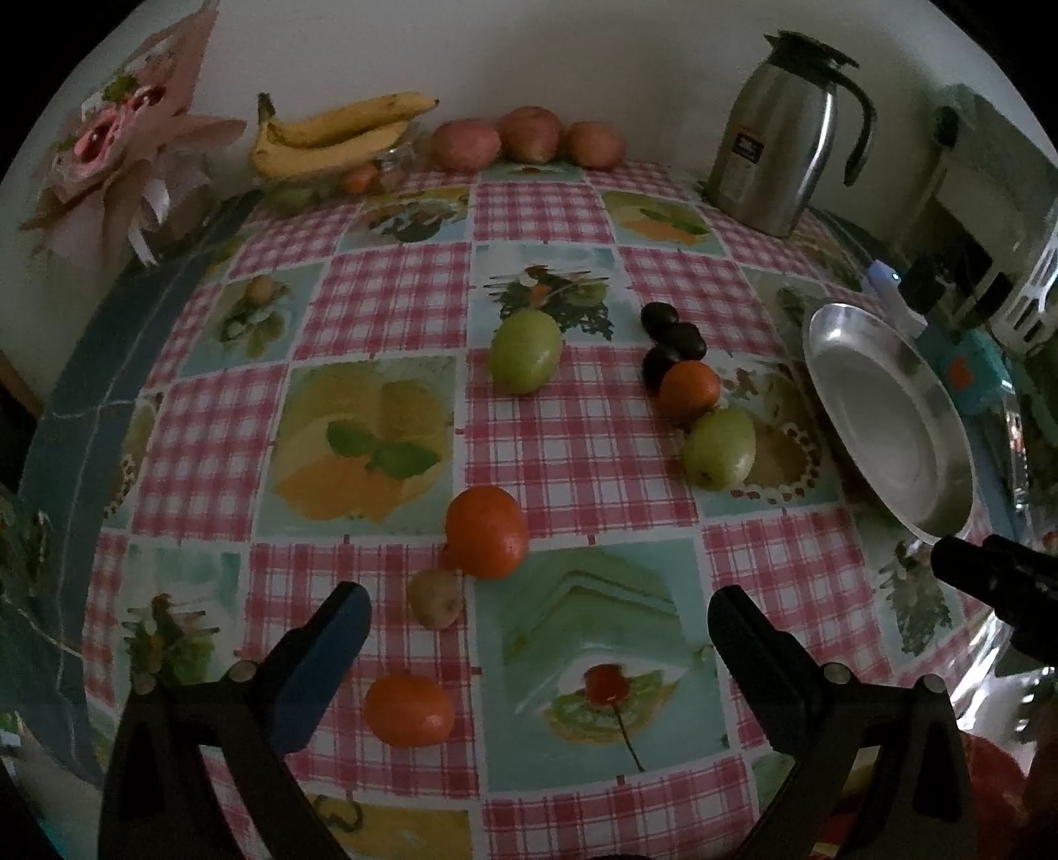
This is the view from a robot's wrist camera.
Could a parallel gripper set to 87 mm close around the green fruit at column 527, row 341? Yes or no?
Yes

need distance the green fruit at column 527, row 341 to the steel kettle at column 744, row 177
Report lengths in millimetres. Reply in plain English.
It's about 374 mm.

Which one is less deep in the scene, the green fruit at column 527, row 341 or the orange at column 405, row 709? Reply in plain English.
I'd say the orange.

